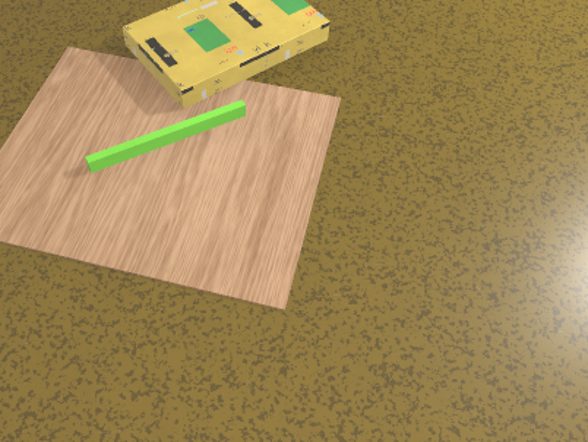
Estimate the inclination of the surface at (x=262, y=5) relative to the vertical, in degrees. 90
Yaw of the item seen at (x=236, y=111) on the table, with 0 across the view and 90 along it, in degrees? 30
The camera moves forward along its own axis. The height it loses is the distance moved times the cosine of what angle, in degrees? 36
